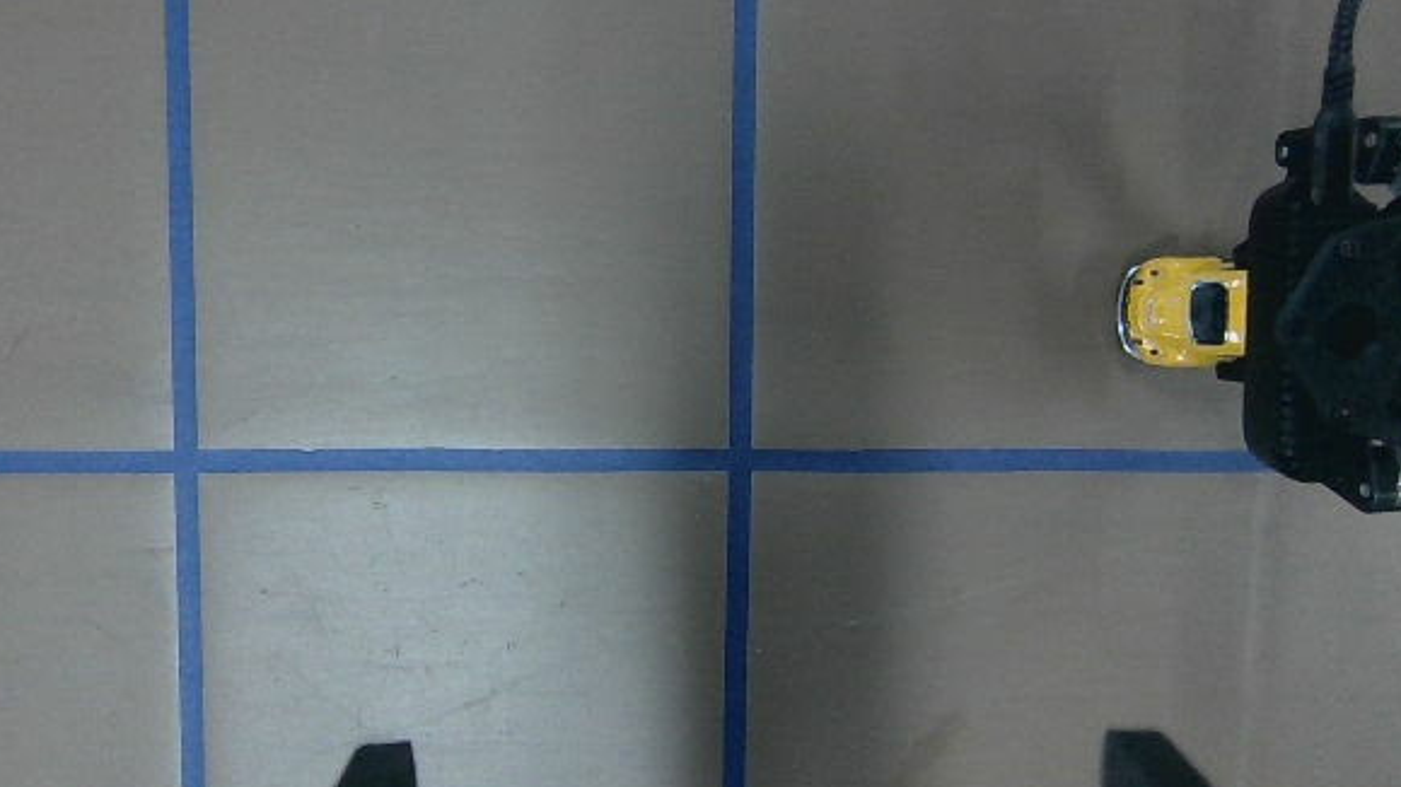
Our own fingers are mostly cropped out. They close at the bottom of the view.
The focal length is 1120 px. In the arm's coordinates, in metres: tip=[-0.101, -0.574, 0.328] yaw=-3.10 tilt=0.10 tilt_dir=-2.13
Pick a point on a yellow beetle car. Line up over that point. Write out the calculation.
Yellow beetle car: at (1179, 300)
Where the gripper would land: (655, 471)
Offset right in the picture ~ 0.209 m
Offset up in the picture ~ 0.071 m
Picture right, in the arm's axes = (cos(yaw), sin(yaw)) = (cos(-3.10), sin(-3.10)) = (-0.999, -0.042)
Picture up, in the arm's axes = (-sin(yaw), cos(yaw)) = (0.042, -0.999)
Move = offset right * picture right + offset up * picture up = 0.209 * (-0.999, -0.042) + 0.071 * (0.042, -0.999) = (-0.206, -0.080) m
New position = tip + move = (-0.101, -0.574) + (-0.206, -0.080) = (-0.307, -0.654) m
Length of the move = sqrt((-0.206)**2 + (-0.080)**2) = 0.221 m
Lined up before moving (within 0.02 m)? 0.221 >= 0.02, so no
